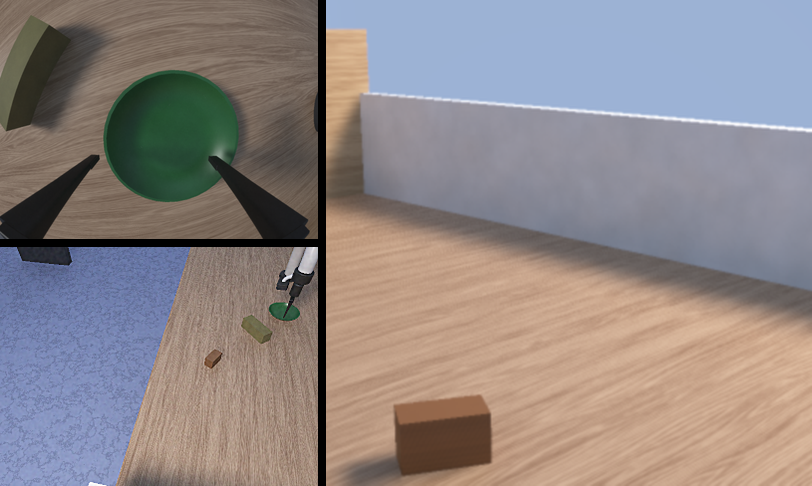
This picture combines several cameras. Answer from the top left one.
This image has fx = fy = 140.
Please tell me the depth of the bowl as seen from the camera. [mm]
Answer:
142 millimeters
Should you shift left or right to be lined up with the bowl?
Answer:
Right
How far vertically does the bowl sit from the gripper's forward line, in the gripper's own frame, in mm?
Answer:
Up: 9 millimeters
